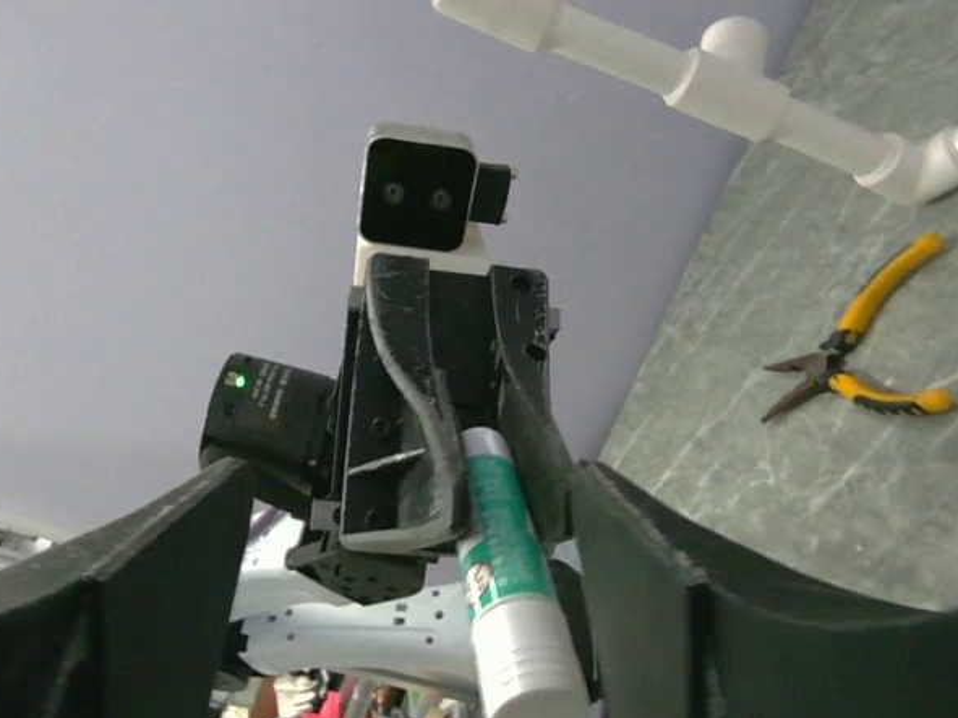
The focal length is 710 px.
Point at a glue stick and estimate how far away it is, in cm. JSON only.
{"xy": [532, 684], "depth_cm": 12.7}
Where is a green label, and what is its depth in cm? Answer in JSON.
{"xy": [503, 563], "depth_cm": 15.1}
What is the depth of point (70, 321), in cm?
73.3
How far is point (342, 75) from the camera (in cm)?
65.8
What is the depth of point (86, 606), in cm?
8.1
